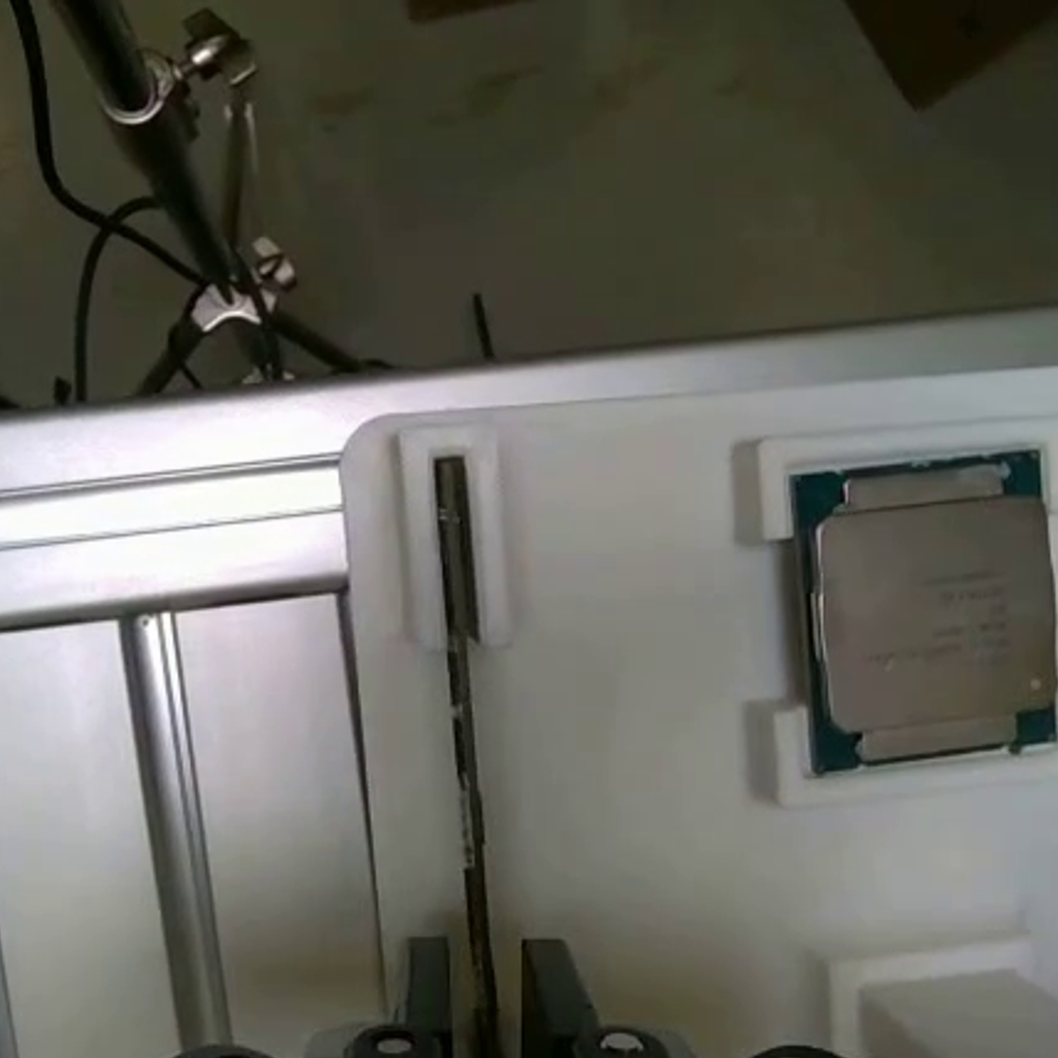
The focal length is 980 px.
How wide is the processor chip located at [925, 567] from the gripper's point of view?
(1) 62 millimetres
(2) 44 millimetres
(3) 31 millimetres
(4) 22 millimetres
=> (2)
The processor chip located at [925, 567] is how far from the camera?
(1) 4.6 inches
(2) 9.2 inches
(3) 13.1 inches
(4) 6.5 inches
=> (4)
